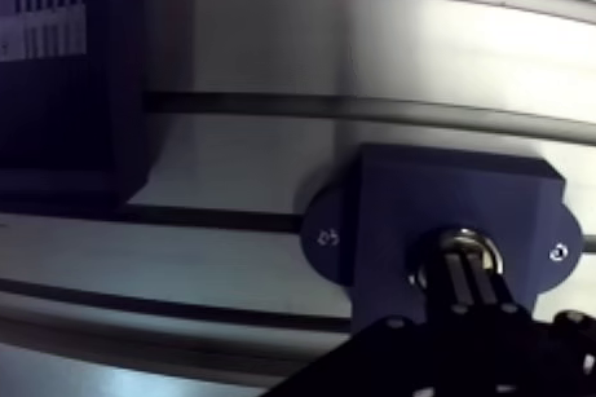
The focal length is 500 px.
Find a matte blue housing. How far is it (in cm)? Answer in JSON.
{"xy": [391, 202], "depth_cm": 17.3}
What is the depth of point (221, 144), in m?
0.19
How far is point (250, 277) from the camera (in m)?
0.22
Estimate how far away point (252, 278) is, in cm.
21.6
